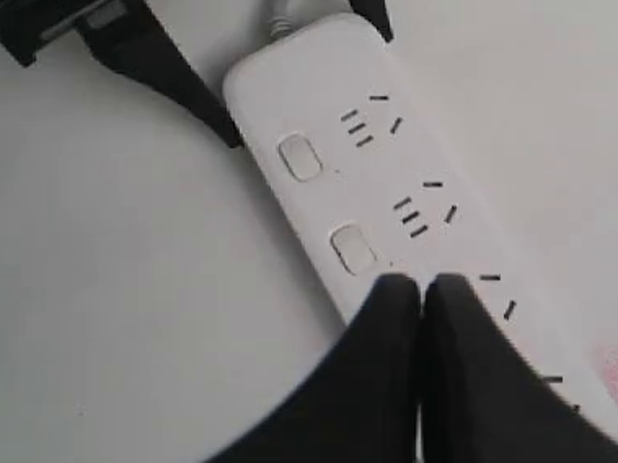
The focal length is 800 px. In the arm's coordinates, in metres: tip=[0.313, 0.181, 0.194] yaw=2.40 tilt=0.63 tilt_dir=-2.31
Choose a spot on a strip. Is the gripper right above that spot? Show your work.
Strip: at (382, 185)
Spot straight below the gripper: (402, 374)
Gap right in the image ~ -0.010 m
Gap up in the image ~ 0.070 m
Image right, in the arm's axes = (cos(yaw), sin(yaw)) = (cos(2.40), sin(2.40)) = (-0.737, 0.675)
Image up, in the arm's axes = (-sin(yaw), cos(yaw)) = (-0.675, -0.737)
Move = gap right * image right + gap up * image up = -0.010 * (-0.737, 0.675) + 0.070 * (-0.675, -0.737) = (-0.040, -0.058) m
New position = tip + move = (0.313, 0.181) + (-0.040, -0.058) = (0.273, 0.123) m
Length of the move = sqrt((-0.040)**2 + (-0.058)**2) = 0.070 m
Lined up (within 0.02 m)? 0.070 >= 0.02, so no
